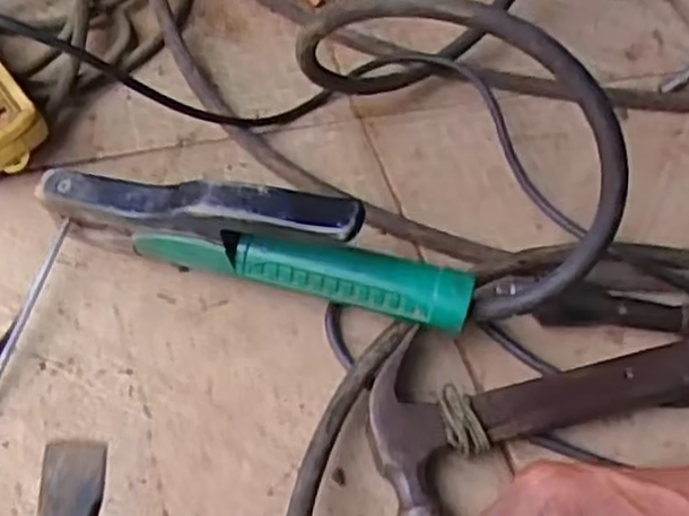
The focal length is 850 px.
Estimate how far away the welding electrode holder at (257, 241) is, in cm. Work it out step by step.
Edge pixels: (40, 178), (474, 283)
Physical size ≈ 25.6 cm
Apparent size = √((474 − 40)² + (283 − 178)²) = 447 px
Depth = focal length × physical size / apparent size = 850 × 25.6 / 447 = 48.7 cm
